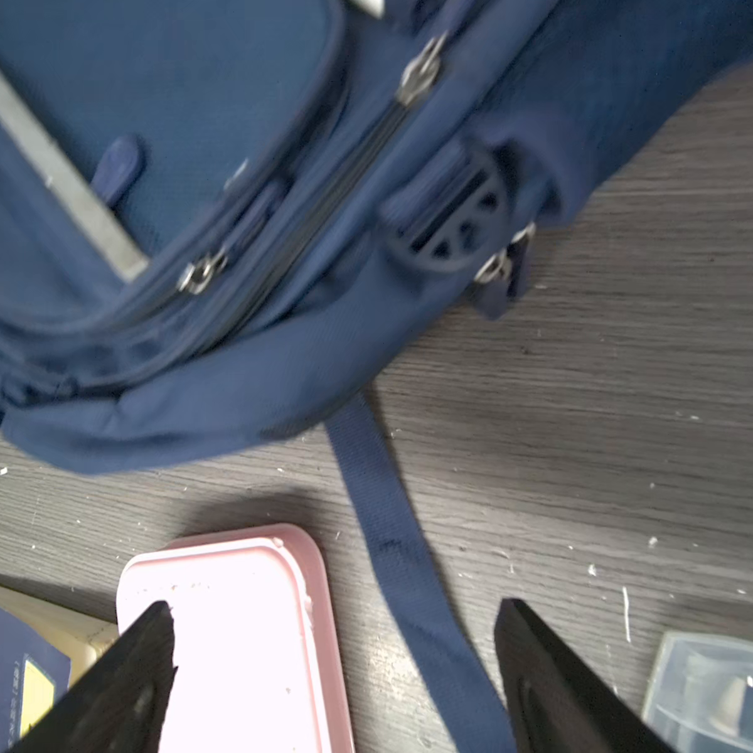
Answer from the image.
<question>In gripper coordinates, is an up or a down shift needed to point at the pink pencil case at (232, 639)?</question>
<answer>down</answer>
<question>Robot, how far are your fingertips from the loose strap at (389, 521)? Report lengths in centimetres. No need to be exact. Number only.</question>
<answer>8</answer>
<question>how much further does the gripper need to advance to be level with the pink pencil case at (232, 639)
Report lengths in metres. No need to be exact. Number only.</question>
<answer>0.04</answer>
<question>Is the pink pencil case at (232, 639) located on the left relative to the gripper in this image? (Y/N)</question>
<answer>Y</answer>
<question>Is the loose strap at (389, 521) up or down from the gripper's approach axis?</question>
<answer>down</answer>
